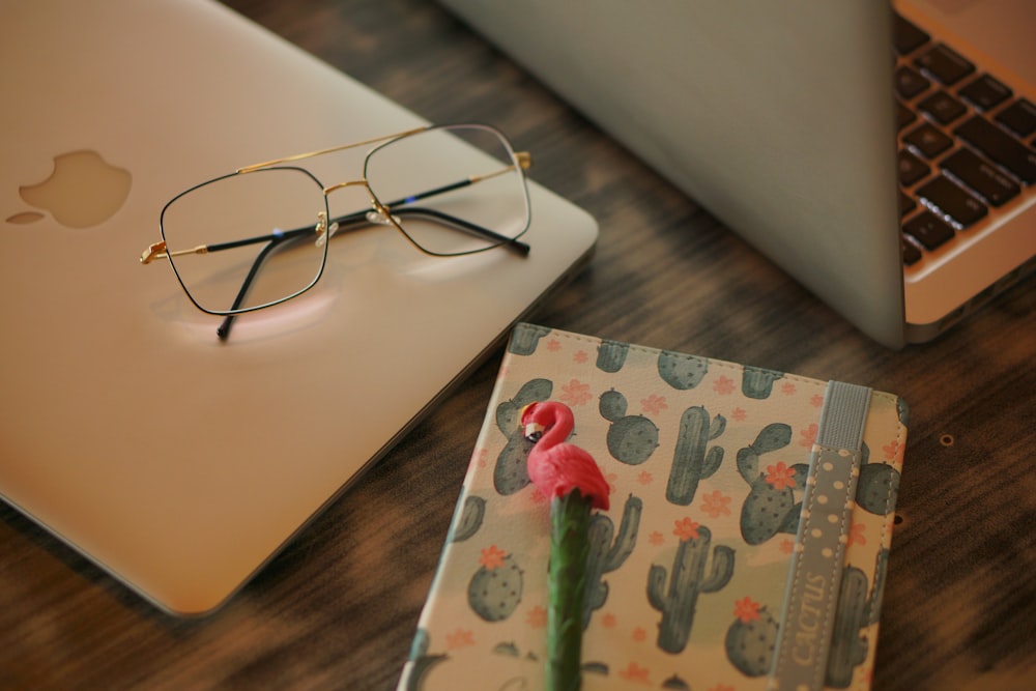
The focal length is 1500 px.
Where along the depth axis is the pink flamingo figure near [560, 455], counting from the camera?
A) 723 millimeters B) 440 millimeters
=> B
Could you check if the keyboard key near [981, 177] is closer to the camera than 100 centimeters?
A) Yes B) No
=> A
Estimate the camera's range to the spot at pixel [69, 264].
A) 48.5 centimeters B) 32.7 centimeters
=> A
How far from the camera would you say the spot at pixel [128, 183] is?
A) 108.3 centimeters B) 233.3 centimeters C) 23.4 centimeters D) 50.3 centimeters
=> D
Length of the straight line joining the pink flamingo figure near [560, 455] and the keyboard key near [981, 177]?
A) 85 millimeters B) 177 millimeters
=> B
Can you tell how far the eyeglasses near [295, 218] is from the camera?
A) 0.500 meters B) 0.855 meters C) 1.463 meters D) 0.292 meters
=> A
